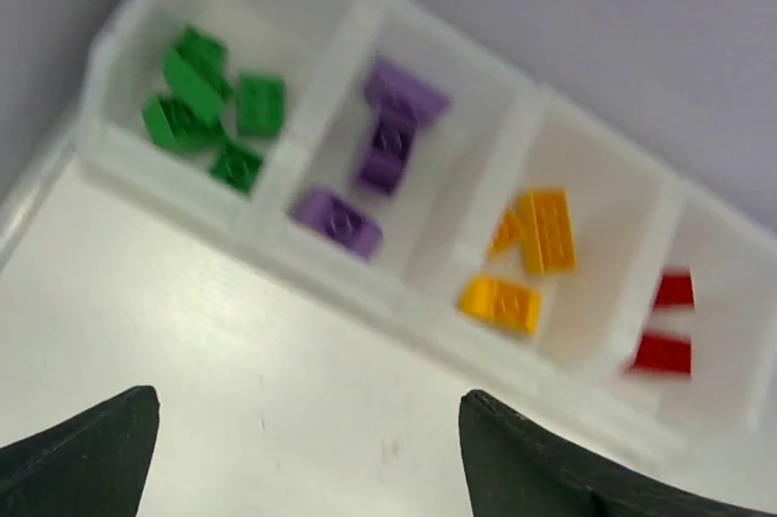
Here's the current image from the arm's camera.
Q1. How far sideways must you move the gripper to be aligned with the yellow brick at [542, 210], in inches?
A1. Right 6.7 inches

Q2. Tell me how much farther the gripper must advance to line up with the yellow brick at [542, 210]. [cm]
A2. Approx. 25.8 centimetres

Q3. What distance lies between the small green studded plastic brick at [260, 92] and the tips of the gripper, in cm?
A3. Approx. 30.6 centimetres

